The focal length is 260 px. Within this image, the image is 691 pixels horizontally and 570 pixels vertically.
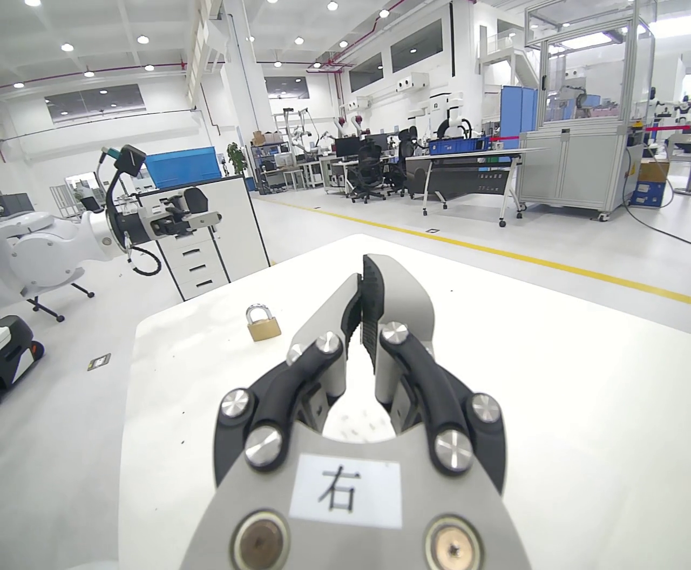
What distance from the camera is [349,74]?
20.449ft

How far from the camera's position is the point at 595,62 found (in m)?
2.264

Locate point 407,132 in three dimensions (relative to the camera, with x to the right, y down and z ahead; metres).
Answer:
(0.841, -2.155, 3.856)

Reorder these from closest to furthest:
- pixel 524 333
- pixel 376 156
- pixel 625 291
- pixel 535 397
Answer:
pixel 535 397, pixel 524 333, pixel 625 291, pixel 376 156

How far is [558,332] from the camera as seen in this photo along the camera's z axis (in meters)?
0.321

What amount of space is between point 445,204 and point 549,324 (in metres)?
3.395

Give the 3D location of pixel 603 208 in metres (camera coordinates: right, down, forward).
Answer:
(2.326, -0.617, 2.292)

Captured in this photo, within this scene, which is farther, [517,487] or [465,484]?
[517,487]

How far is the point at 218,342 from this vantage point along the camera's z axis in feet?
1.433

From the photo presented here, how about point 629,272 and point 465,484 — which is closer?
point 465,484

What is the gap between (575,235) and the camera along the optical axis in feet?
6.844

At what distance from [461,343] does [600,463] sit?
0.550ft

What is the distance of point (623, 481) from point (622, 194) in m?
3.253

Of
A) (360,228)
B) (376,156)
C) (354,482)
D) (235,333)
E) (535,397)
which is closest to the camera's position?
(354,482)

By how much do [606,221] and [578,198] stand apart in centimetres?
33.4

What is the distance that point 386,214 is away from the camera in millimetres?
3578

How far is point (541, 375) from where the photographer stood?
27.3 centimetres

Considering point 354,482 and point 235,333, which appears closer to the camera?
point 354,482

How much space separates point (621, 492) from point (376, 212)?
12.123 ft

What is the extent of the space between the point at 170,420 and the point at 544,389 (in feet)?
1.428

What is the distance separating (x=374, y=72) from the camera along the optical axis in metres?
5.931

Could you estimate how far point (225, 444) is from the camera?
0.063 metres

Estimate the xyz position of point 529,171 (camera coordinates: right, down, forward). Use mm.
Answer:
(1871, -1086, 2663)
